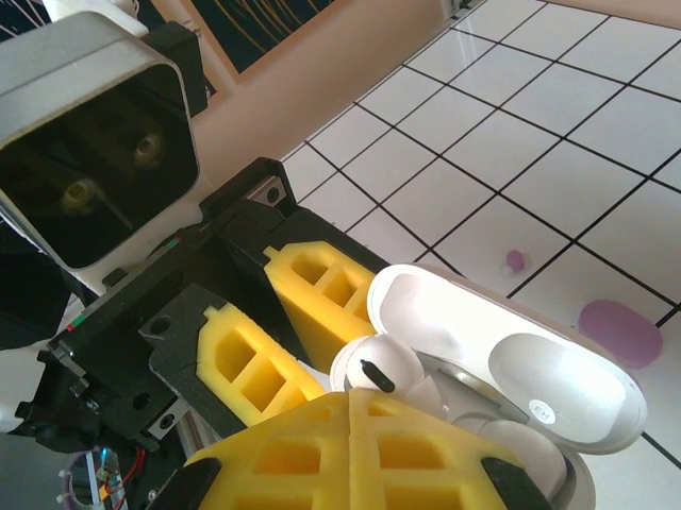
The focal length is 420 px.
> Give me the depth of the tabletop at pixel (511, 149). Report lengths in centimetres. Reply in plain English.
In camera coordinates, the tabletop at pixel (511, 149) has a depth of 49.6cm.
> Work out whether the point at (64, 444) or the point at (474, 375) is the more distant one. Reply in plain English.
Of the point at (64, 444) and the point at (474, 375), the more remote from the camera is the point at (64, 444).
> distance camera the point at (434, 174)
Report lengths in centimetres. Reply in plain English.
From the viewpoint of this photo, the point at (434, 174) is 52.2cm away.
> Depth reading at the point at (196, 45)? Report lengths in centimetres. Reply in plain English.
The camera's distance to the point at (196, 45) comes out to 10.3cm.
> In this picture, how far from the camera is the point at (609, 460)? Report lengths in centimetres. Reply in plain English.
The distance between the lens and the point at (609, 460) is 30.7cm.
